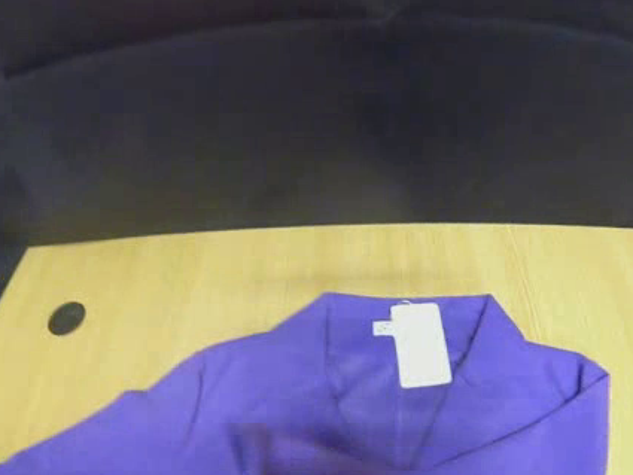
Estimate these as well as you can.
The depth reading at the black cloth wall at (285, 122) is 420 mm.
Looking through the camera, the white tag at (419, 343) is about 437 mm away.
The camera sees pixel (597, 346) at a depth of 429 mm.
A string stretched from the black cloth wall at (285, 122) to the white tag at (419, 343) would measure 257 mm.
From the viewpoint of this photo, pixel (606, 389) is 375 mm away.
